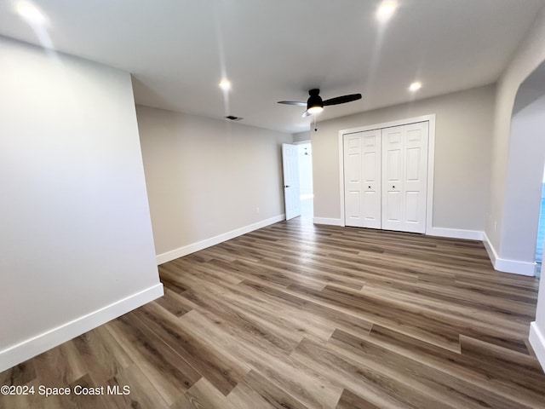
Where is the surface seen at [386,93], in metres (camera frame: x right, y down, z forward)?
(1.80, -1.76, 3.54)

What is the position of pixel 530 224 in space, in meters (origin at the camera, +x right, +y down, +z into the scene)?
(3.01, 0.23, 2.61)

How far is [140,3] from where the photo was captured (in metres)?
1.49

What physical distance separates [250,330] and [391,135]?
4330mm

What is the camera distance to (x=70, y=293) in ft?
6.79

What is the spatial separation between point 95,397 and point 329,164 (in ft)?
16.7

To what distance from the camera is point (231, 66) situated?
2.40 m

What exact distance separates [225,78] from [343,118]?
3.14m

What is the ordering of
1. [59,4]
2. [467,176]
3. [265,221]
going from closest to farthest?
[59,4] < [467,176] < [265,221]

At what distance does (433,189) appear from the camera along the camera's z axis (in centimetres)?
413

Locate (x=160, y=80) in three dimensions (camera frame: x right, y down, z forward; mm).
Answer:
(-1330, -1472, 2654)

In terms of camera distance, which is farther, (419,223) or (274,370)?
(419,223)

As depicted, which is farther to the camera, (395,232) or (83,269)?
(395,232)

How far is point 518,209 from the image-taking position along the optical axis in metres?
2.63

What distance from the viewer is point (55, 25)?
1643mm

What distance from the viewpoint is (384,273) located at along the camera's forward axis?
9.62 ft

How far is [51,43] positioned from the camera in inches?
72.2

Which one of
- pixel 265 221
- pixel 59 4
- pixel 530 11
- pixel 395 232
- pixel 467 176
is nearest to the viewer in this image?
pixel 59 4

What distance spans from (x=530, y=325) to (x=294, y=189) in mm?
5265

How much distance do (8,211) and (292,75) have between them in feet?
9.78

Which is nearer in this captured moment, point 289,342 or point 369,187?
point 289,342

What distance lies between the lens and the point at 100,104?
2191 mm

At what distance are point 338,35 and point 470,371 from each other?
9.03ft
